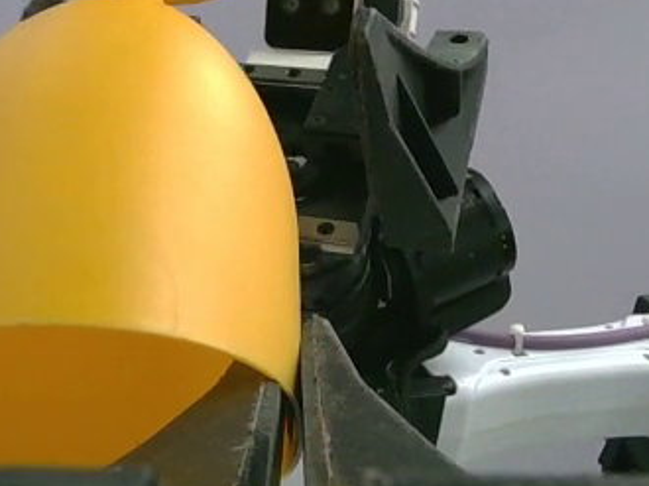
please estimate depth for the spot at 583,341
Use centimeters. Leave out the unit. Answer: 43.1
distance from camera to the spot at 388,144? Use centimeters. Leave out the unit. Answer: 20.3
Please give distance of the spot at 364,211 from the spot at 630,280. Use centimeters. Leave out the unit. Answer: 62.2
What's the camera's distance to the spot at 644,370? Use centimeters. Leave out the unit. Answer: 42.1
